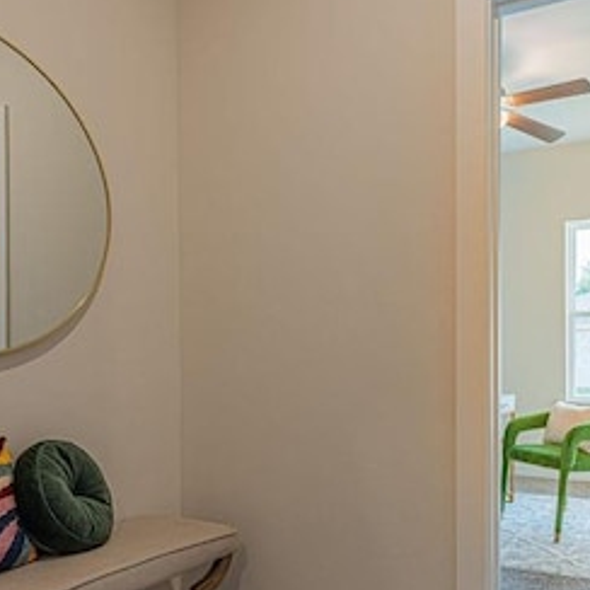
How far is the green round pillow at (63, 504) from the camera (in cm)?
163.7
